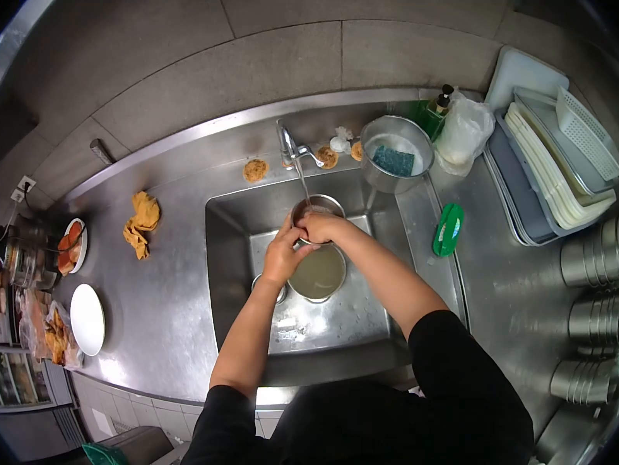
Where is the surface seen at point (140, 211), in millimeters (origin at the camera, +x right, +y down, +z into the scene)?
(-511, -64, 587)

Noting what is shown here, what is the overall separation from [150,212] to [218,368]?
51.6cm

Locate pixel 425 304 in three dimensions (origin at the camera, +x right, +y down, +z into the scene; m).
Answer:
(0.187, 0.115, 0.338)

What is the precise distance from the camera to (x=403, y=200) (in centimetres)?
56.9

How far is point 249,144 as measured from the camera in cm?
62.2

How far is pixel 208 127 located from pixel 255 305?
423 millimetres

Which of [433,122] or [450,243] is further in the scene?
[433,122]

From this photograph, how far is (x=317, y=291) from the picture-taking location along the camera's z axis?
1845mm

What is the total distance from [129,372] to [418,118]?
1166 millimetres

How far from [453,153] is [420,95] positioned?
0.560 ft

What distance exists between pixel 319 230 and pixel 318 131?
0.321m

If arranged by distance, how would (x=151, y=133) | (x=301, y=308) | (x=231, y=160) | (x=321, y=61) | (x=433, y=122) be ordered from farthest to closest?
(x=301, y=308) → (x=231, y=160) → (x=433, y=122) → (x=151, y=133) → (x=321, y=61)

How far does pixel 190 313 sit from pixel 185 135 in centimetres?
45.6

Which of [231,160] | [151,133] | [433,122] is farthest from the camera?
[231,160]

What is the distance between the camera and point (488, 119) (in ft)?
1.386

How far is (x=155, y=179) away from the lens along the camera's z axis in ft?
2.203

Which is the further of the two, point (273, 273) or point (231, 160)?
point (231, 160)

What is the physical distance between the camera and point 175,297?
0.550m

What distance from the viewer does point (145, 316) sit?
548 millimetres

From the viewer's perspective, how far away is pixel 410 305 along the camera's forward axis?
1.140 ft

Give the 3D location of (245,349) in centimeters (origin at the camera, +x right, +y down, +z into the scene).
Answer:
(-10.8, 19.8, 36.0)

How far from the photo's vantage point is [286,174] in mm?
620

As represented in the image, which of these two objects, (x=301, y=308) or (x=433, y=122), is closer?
(x=433, y=122)
